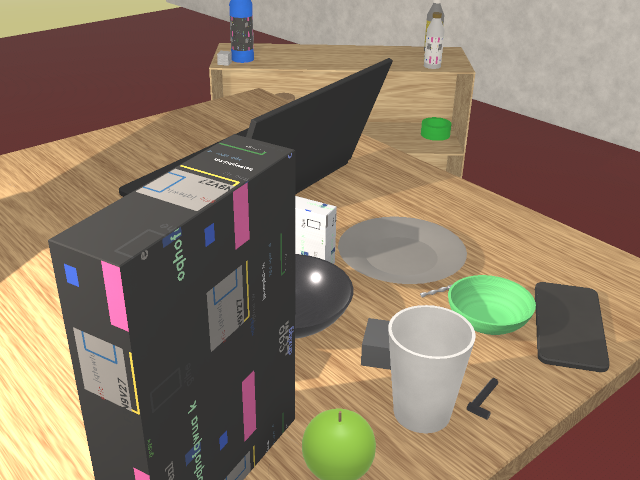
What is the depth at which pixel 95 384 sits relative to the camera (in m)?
0.50

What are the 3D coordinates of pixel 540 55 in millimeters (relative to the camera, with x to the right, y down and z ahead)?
(1057, -885, 3600)

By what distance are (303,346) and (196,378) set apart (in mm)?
286

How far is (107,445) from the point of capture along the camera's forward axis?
1.748 feet

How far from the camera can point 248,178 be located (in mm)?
533

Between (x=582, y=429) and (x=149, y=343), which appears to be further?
(x=582, y=429)

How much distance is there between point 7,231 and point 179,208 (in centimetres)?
62.0

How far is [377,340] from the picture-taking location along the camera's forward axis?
2.575ft

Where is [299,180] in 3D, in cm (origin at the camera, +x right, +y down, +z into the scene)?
(-3.0, -8.7, 110.2)

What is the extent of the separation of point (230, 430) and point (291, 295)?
0.400ft

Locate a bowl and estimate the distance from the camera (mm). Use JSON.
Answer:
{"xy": [492, 303], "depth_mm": 884}

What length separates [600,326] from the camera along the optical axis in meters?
0.84

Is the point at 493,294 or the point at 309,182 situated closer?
the point at 493,294

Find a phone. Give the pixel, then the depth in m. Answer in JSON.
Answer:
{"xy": [570, 327], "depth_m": 0.843}

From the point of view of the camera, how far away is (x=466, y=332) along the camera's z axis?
2.279 feet

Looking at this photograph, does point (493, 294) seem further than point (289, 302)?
Yes

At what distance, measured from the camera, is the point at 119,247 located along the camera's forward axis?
45.0 centimetres

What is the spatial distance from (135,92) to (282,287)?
3.56 metres

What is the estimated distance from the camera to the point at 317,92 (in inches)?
38.13
